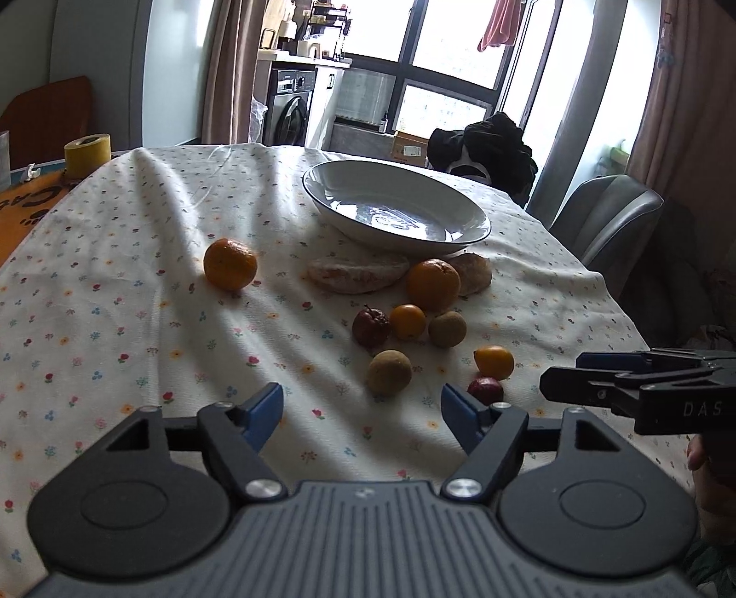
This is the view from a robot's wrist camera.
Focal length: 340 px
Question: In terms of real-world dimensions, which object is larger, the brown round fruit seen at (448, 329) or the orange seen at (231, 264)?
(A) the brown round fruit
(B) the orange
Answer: (B)

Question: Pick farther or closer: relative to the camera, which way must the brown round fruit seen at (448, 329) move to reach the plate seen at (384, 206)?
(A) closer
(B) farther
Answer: (B)

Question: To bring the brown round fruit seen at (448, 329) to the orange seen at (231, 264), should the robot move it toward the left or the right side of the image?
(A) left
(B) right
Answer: (A)

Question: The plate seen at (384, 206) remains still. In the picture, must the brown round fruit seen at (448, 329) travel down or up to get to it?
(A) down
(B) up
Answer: (B)

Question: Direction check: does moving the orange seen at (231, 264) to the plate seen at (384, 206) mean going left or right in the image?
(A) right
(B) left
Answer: (A)

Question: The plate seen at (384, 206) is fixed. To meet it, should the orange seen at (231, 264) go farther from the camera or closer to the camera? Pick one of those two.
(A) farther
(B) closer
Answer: (A)

